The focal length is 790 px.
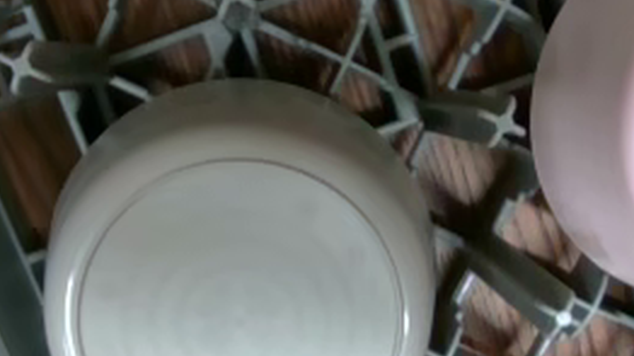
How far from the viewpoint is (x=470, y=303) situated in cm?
29.1

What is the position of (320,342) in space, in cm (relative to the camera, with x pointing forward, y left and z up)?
(19.3, -0.1, -4.1)

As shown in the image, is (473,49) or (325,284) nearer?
(325,284)

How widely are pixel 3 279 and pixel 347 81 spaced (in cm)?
13.0

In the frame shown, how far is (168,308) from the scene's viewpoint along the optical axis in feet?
0.63

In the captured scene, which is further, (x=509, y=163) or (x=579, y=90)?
(x=509, y=163)

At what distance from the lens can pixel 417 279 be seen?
19.5cm

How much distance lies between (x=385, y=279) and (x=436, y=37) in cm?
11.2

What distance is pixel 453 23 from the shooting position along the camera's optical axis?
27.4 cm

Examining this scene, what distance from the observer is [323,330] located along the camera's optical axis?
193mm

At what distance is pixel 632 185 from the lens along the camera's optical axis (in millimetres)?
200

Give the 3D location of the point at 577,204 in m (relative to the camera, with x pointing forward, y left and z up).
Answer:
(0.226, -0.074, -0.008)

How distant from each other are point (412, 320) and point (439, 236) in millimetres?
90

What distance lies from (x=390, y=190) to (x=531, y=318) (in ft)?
0.27

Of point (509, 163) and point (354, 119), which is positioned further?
point (509, 163)

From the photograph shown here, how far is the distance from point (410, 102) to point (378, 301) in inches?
3.72

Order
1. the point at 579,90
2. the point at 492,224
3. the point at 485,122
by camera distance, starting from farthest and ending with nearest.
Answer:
the point at 492,224
the point at 485,122
the point at 579,90

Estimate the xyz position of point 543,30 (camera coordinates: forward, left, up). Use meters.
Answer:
(0.273, -0.077, 0.050)

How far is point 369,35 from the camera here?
270 millimetres

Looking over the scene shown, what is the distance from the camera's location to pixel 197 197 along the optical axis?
0.19 m

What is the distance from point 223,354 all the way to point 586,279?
0.15 metres

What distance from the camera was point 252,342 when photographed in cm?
19.3

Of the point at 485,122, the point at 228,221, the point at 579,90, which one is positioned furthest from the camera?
the point at 485,122
